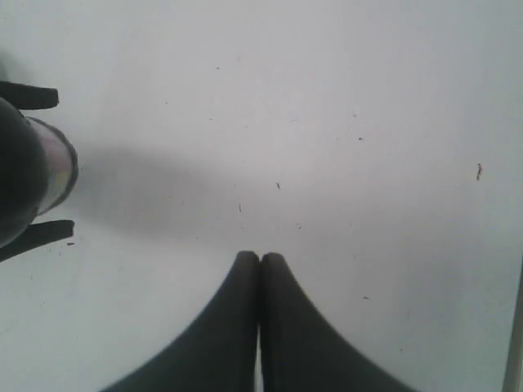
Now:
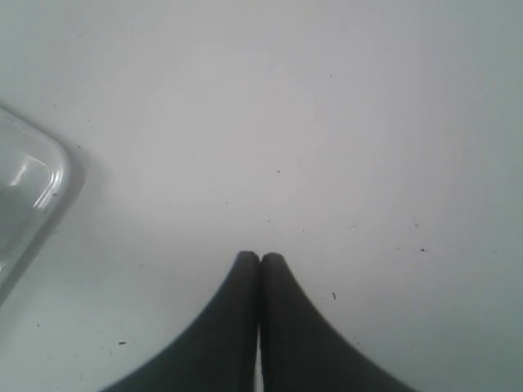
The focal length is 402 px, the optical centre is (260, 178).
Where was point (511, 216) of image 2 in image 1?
[441, 102]
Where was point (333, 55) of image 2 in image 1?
out of view
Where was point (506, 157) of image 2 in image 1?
[438, 46]
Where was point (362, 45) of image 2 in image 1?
out of view
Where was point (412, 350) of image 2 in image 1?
[349, 230]
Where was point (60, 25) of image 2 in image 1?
out of view
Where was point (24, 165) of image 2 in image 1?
out of view
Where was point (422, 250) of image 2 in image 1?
[358, 139]
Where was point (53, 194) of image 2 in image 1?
out of view
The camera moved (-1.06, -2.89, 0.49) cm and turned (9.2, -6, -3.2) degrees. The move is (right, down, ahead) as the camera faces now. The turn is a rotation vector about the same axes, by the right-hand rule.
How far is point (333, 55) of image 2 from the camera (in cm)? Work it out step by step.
Match in image 1: out of view, so can't triangulate
Estimated depth ≈ 34.0 cm
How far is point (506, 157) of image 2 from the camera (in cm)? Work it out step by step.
Match in image 1: (438, 46)
Lens distortion: small
Corrected for the turn = (438, 46) rotated by (-9.2, 6, 3.2) degrees = (489, 121)
Shift in y = 121 − 157 = -36 px
Pixels from centre = 121 − 178 = -57 px
Depth = (focal length × move down − pixels from centre × move ahead) / shift = (402 × (-2.89) − (-57) × 0.49) / (-36) = (-1161.78 − (-27.93)) / (-36) = -1133.85 / (-36) = 31.5 cm
